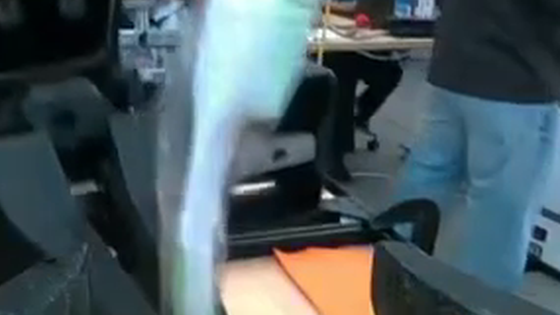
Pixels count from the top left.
What depth would a depth sensor at the camera report for point x=346, y=158? No need to be exact. -> 343 centimeters
What's the depth to point x=199, y=243? No need to be exact. -> 11 centimeters
which is nearer, point x=386, y=229 or point x=4, y=28 -> Point x=4, y=28
Estimate the camera's range to point x=124, y=211. No need to be exact. -> 16 centimeters
